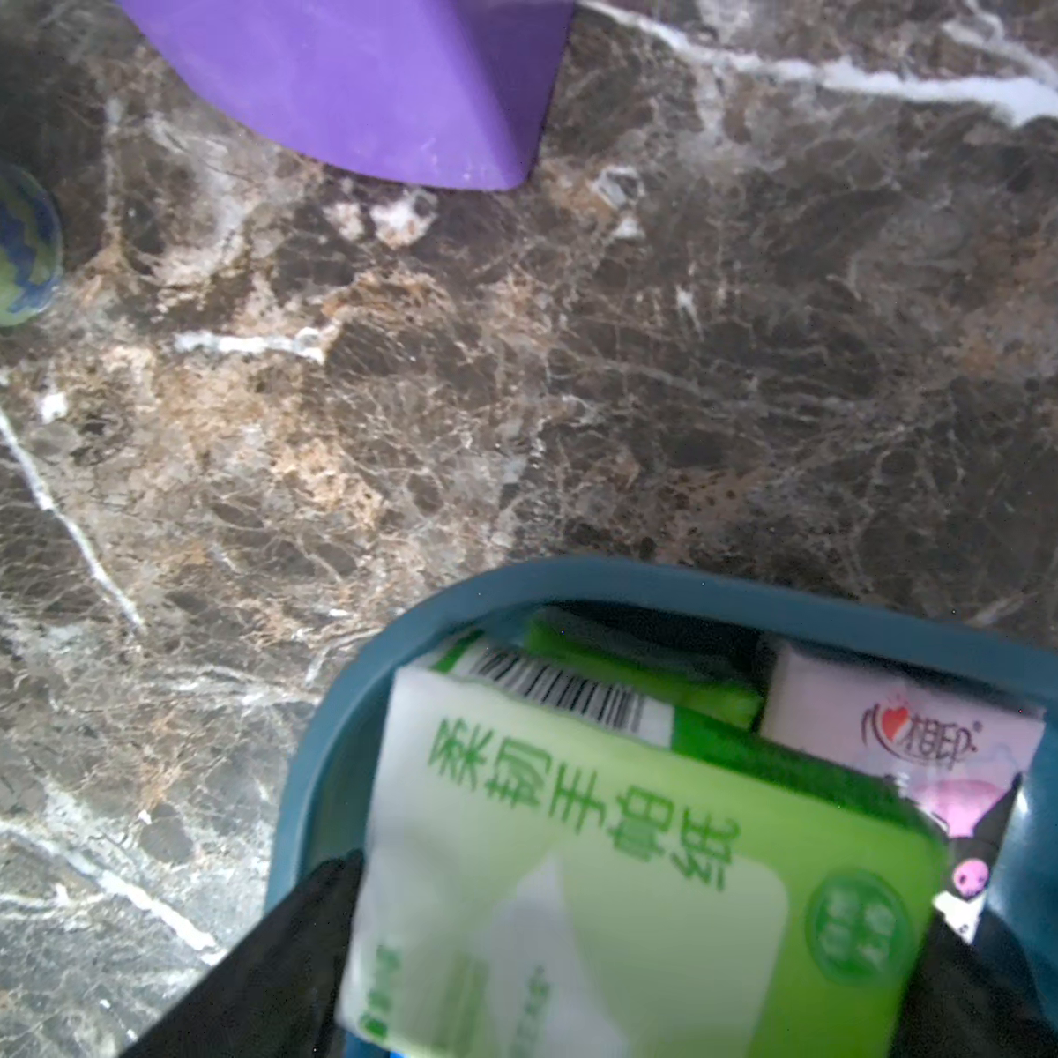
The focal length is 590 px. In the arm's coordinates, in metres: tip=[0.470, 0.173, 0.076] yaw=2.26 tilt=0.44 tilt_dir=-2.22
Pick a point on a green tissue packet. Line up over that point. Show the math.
Green tissue packet: pixel (580, 825)
Where the gripper would land: (597, 882)
Error right in the image: about 0.001 m
Error up in the image: about 0.023 m
Image right, in the arm's axes = (cos(yaw), sin(yaw)) = (cos(2.26), sin(2.26)) = (-0.636, 0.772)
Image up, in the arm's axes = (-sin(yaw), cos(yaw)) = (-0.772, -0.636)
Move = error right * image right + error up * image up = 0.001 * (-0.636, 0.772) + 0.023 * (-0.772, -0.636) = (-0.018, -0.014) m
New position = tip + move = (0.470, 0.173) + (-0.018, -0.014) = (0.452, 0.159) m
Length of the move = sqrt((-0.018)^2 + (-0.014)^2) = 0.023 m
Lined up before moving (within 0.02 m)? 0.023 >= 0.02, so no
